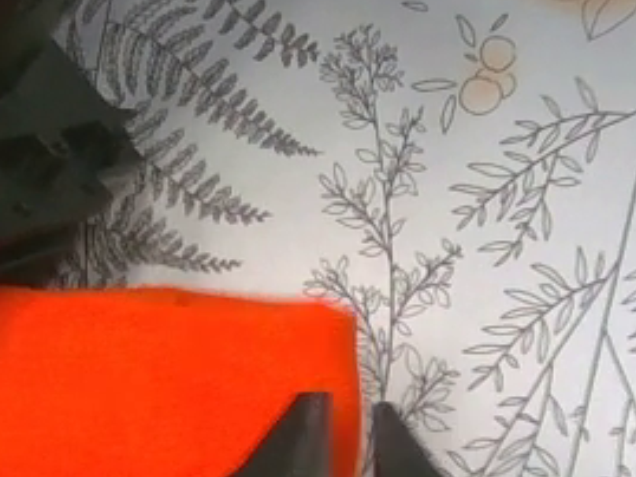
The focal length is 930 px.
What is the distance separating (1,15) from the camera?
0.146 metres

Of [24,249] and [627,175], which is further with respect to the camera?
[627,175]

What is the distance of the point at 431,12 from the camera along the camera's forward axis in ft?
0.704

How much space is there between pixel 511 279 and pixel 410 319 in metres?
0.024

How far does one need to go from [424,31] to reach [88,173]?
83mm

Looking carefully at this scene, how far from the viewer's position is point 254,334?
7.59 inches

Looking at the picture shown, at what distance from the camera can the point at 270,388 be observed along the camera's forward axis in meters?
0.189

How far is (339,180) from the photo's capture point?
210mm

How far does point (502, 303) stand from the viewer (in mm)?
204

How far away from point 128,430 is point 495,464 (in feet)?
0.259

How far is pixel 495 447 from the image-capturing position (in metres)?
0.200

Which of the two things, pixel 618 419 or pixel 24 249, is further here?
pixel 618 419

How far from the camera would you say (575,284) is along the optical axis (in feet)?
0.670

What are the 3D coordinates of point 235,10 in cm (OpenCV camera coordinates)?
(-1.9, -5.2, 21.7)

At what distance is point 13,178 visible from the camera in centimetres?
16.4

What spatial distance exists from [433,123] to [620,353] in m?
0.066

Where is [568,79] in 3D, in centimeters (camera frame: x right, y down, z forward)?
(5.7, -3.6, 21.1)

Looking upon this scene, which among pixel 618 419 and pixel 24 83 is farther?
pixel 618 419

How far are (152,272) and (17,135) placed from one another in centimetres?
5.3

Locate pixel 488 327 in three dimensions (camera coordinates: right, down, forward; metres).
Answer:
(0.038, 0.020, 0.204)
